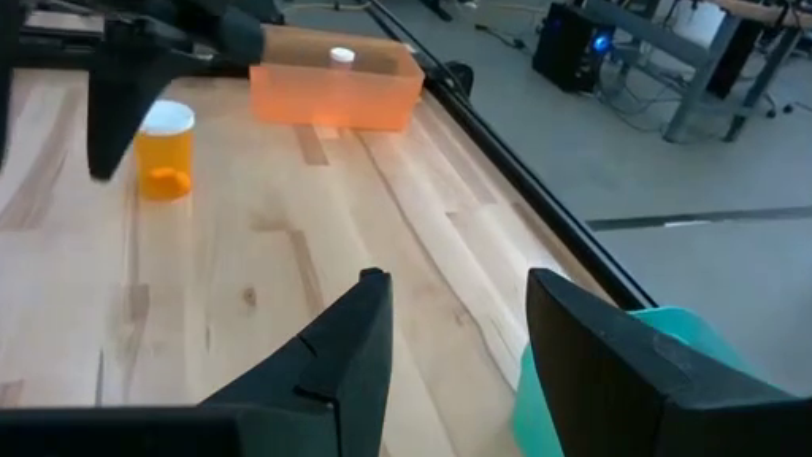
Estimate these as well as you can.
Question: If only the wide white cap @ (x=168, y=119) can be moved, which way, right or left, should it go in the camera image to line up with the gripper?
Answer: right

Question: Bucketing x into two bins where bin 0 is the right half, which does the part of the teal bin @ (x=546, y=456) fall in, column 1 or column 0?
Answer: column 0

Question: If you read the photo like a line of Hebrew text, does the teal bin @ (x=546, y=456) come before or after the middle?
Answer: before

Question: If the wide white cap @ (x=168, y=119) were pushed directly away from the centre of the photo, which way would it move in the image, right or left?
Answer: left

